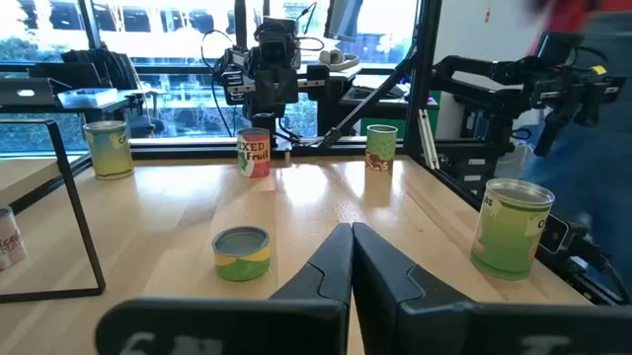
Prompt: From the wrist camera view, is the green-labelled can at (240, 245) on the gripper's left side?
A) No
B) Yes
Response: B)

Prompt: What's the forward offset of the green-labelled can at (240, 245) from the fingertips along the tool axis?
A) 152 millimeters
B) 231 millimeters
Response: B)

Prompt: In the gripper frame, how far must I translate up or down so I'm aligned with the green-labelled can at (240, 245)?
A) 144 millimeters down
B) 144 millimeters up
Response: A)

